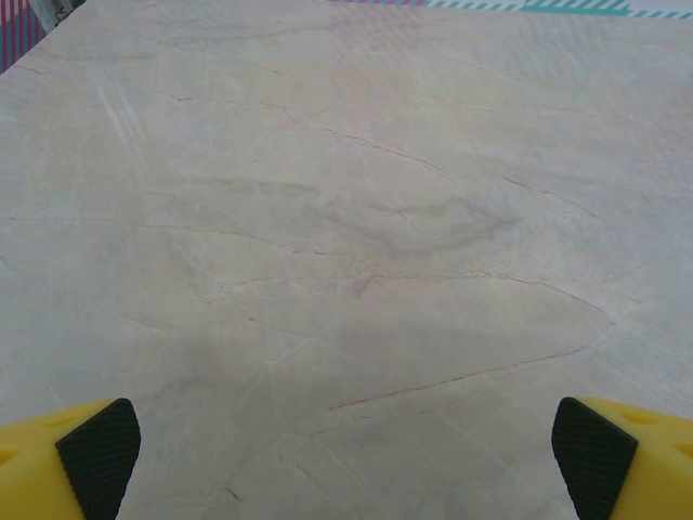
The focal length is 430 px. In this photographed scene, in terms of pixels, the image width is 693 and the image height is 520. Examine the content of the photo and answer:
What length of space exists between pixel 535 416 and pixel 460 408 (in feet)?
0.085

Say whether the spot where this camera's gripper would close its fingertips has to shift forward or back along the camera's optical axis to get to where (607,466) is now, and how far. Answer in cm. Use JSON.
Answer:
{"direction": "back", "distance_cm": 1.7}

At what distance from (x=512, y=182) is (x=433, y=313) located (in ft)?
0.304

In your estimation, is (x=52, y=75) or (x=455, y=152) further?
(x=52, y=75)

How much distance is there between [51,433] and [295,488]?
0.082m

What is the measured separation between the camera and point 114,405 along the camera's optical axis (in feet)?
0.281

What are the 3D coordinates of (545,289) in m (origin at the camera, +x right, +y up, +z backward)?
(0.087, -0.012, -0.180)

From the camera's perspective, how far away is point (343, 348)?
0.536 ft

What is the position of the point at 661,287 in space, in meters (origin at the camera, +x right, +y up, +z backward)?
(0.137, -0.011, -0.180)

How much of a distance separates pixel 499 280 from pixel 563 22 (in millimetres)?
267

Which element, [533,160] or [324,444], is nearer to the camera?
[324,444]

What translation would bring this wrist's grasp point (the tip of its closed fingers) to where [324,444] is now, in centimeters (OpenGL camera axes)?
(-0.6, -2.6, -4.9)

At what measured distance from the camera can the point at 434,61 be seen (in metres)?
0.293

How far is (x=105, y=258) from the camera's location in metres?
0.190

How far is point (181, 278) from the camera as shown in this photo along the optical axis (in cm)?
18.3

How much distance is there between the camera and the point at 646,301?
0.176 m

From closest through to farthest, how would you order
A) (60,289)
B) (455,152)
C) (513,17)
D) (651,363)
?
(651,363) → (60,289) → (455,152) → (513,17)

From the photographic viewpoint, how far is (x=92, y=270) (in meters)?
0.186

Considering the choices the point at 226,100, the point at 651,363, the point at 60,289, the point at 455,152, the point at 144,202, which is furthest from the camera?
the point at 226,100

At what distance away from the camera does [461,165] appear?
0.744 ft

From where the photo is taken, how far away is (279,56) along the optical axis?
0.297 metres

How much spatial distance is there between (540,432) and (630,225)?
11.8cm

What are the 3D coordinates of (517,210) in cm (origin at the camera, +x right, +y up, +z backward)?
(8.6, 2.5, -20.7)

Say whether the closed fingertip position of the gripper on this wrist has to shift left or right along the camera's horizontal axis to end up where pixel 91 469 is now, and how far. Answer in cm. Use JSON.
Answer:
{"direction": "left", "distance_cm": 4.7}

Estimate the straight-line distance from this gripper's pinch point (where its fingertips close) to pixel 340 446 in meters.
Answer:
0.056

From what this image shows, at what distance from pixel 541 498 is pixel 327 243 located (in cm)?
12.5

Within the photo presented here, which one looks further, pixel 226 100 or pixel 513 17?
pixel 513 17
